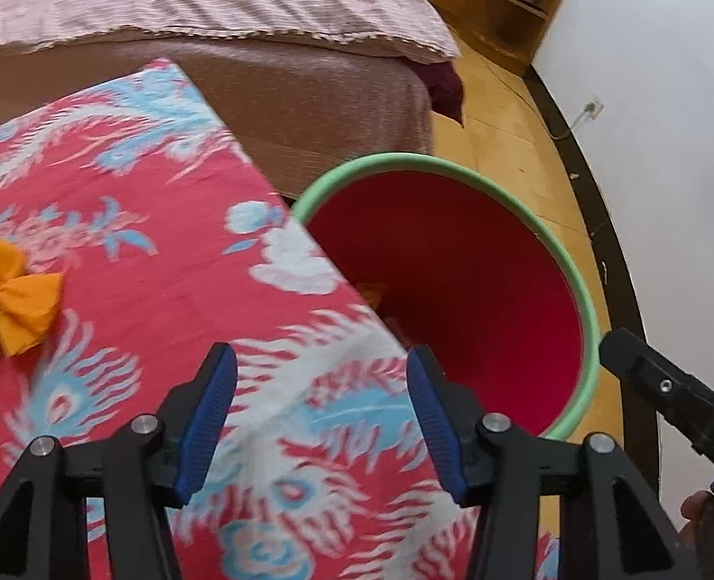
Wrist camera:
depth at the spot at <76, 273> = 15.4 centimetres
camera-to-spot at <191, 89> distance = 24.9 centimetres
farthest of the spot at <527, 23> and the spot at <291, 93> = the spot at <527, 23>
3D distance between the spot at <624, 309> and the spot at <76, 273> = 128.5 centimetres
